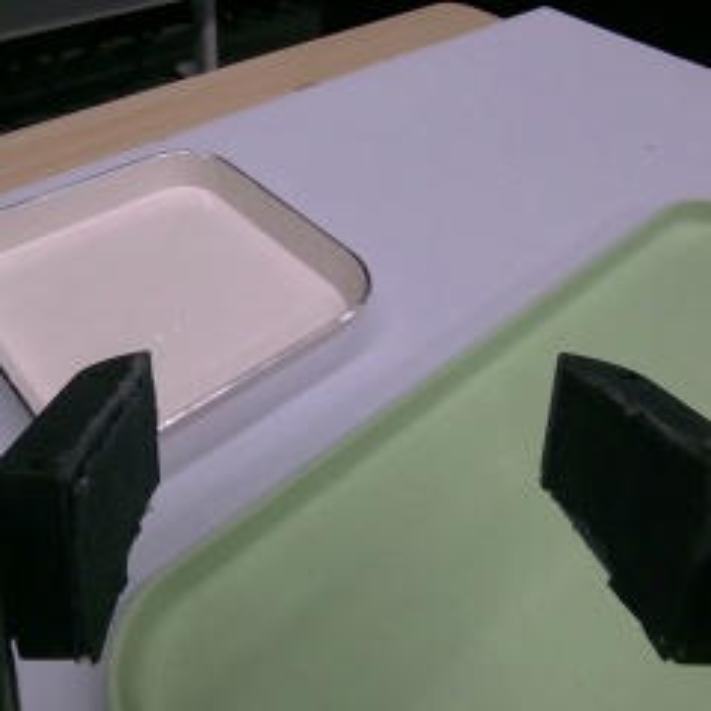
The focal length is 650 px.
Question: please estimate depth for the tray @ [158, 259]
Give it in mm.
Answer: 313 mm.

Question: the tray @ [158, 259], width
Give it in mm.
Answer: 150 mm.

